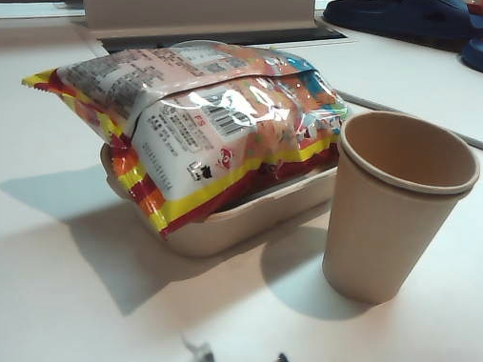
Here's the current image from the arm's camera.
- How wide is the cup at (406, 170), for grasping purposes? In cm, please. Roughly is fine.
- 6 centimeters.
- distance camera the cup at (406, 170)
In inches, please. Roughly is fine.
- 11 inches.
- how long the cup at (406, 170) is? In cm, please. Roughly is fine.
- 11 centimeters.
